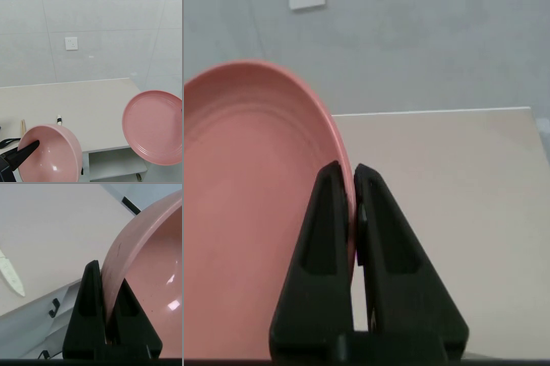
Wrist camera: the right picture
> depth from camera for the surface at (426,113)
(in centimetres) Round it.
82 cm
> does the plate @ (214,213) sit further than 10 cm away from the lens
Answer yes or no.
Yes
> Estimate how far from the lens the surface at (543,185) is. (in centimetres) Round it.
56 cm
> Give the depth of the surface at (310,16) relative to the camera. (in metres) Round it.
0.73 m
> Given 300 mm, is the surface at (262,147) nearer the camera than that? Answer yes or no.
Yes
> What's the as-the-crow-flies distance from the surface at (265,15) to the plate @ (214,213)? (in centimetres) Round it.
73 cm
